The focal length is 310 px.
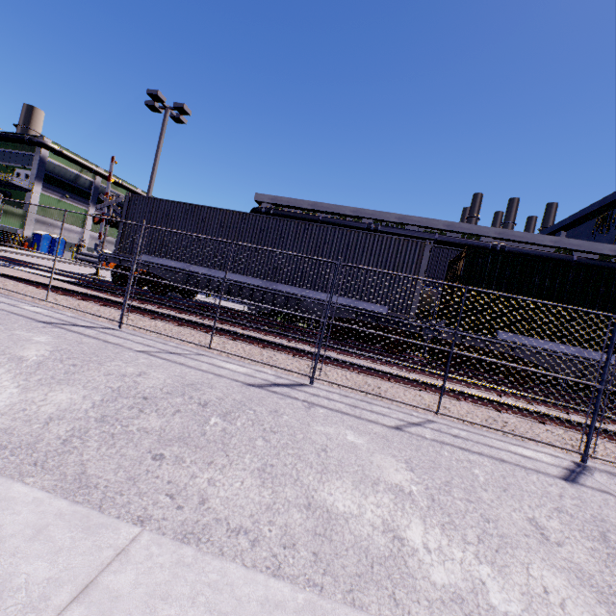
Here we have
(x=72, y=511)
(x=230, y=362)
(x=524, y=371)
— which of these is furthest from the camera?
(x=524, y=371)

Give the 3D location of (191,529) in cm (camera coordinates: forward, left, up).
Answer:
(211, 80, -152)

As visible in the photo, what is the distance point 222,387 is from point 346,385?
2093 mm

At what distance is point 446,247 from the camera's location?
61.8ft

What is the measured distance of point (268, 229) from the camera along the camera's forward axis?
1148cm

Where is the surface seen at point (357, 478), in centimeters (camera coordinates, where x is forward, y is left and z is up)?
(285, -46, -158)

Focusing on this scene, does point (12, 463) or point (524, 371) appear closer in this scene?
point (12, 463)

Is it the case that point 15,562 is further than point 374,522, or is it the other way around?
point 374,522

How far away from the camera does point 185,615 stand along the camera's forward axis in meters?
1.13

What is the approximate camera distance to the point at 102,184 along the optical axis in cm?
4944

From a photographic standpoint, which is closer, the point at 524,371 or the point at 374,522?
the point at 374,522

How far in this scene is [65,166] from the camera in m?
43.6

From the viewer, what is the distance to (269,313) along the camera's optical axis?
18.8 meters

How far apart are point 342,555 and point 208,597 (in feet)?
4.30

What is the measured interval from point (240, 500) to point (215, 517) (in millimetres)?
244

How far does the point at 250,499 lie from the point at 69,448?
166cm

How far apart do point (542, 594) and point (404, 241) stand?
9.39 m

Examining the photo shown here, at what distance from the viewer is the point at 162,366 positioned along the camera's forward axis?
4.54 metres

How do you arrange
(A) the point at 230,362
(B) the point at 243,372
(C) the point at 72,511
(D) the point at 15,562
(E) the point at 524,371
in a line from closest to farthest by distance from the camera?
(D) the point at 15,562 → (C) the point at 72,511 → (B) the point at 243,372 → (A) the point at 230,362 → (E) the point at 524,371

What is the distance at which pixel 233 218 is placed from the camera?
1187cm

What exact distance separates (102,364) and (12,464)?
182 centimetres

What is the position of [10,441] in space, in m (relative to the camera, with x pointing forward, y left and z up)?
(2.61, 2.52, -1.13)

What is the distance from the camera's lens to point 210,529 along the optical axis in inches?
84.7
